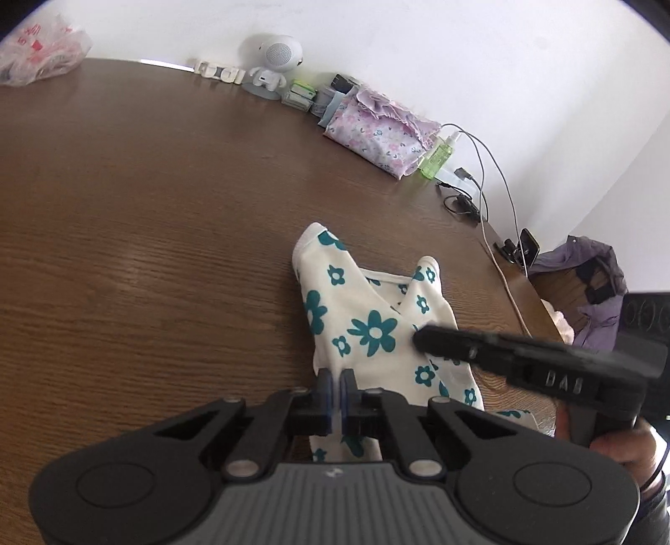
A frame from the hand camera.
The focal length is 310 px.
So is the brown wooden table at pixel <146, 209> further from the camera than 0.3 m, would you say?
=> Nope
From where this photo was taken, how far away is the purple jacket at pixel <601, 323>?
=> It's about 66.1 cm away.
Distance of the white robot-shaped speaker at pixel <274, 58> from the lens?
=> Estimated at 43.2 cm.
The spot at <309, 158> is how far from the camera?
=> 37.5 cm or so.
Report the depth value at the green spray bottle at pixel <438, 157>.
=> About 59.6 cm.
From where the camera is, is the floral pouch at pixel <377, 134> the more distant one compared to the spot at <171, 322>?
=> Yep
